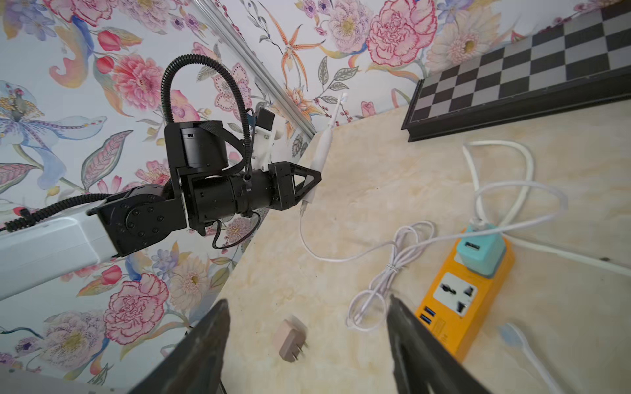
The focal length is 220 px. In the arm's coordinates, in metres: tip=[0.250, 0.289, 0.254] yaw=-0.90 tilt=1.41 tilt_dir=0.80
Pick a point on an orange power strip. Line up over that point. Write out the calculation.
Orange power strip: pixel (457, 307)
Going straight down, the gripper lands: below the picture
Offset right in the picture ≈ 0.033 m
Offset up in the picture ≈ 0.072 m
Picture right, in the arm's axes = (cos(yaw), sin(yaw)) = (cos(-0.90), sin(-0.90)) = (0.622, -0.783)
Picture up, in the arm's axes = (-sin(yaw), cos(yaw)) = (0.783, 0.622)
Move = offset right × picture right + offset up × picture up = 0.033 × (0.622, -0.783) + 0.072 × (0.783, 0.622) = (0.077, 0.019) m
Target = tip + move = (0.250, 0.289) + (0.077, 0.019) = (0.327, 0.308) m
Distance to move = √(0.077² + 0.019²) = 0.079 m
Lined up before the move (within 0.02 m)? 0.079 ≥ 0.02, so no
